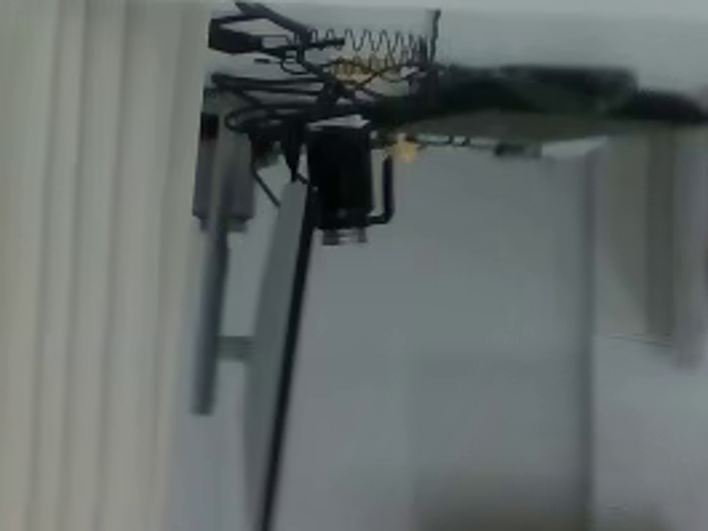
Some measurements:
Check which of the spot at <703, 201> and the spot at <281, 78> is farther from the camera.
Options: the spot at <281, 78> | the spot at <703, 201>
the spot at <703, 201>
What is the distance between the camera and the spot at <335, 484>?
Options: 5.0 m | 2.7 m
2.7 m
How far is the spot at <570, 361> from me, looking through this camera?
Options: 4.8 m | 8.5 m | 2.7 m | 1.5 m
2.7 m
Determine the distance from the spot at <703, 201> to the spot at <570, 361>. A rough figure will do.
0.3 m
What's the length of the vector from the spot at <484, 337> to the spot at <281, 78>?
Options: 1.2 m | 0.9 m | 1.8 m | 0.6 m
1.2 m
